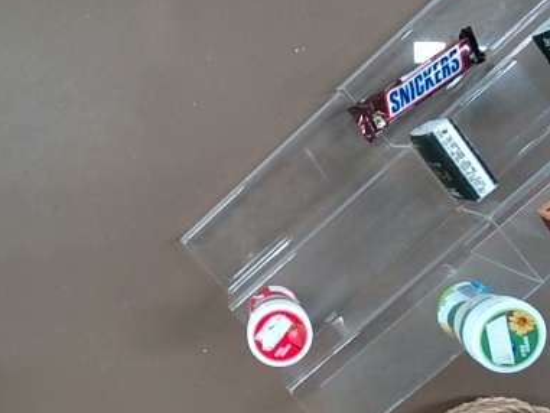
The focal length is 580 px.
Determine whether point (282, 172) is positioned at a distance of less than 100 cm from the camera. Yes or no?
yes
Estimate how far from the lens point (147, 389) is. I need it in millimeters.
630
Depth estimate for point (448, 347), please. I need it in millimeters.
547
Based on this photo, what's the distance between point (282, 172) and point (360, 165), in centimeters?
8.3
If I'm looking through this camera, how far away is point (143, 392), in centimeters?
63.0
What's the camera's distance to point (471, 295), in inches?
16.6
